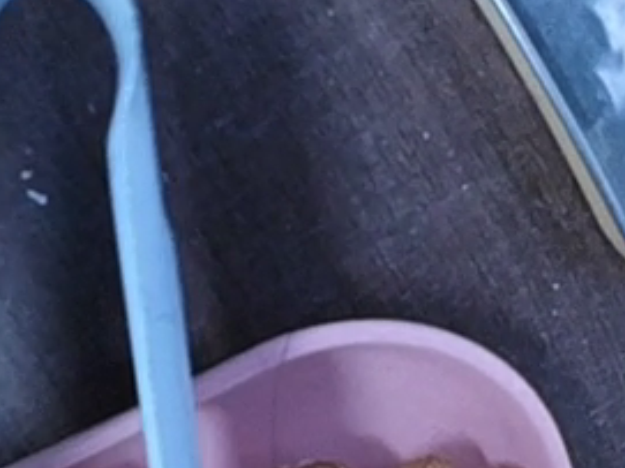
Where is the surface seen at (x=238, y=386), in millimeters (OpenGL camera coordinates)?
(-10, -21, -106)

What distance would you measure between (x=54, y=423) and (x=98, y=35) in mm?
57

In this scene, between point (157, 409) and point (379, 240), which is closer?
point (157, 409)

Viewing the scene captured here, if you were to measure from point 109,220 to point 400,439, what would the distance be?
0.05 m

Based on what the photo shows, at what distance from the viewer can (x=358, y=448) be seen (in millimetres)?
110

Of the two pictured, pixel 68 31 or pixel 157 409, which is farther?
pixel 68 31

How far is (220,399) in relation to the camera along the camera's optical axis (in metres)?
0.11

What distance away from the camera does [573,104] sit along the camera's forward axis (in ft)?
0.39

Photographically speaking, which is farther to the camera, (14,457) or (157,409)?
(14,457)

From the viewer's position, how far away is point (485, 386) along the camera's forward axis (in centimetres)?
10.8

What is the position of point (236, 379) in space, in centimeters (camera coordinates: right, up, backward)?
(-1.0, -1.9, -10.2)

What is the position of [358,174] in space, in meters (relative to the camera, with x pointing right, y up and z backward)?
(0.007, 0.009, -0.116)

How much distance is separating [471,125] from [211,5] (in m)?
0.04

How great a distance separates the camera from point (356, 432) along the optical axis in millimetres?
109

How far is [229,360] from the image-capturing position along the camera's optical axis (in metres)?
0.11

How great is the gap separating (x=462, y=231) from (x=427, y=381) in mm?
24

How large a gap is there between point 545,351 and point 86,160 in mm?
77

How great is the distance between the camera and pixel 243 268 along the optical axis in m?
0.11

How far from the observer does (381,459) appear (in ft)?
0.36

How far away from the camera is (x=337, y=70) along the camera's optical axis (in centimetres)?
11.5

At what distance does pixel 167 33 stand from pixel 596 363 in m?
0.09
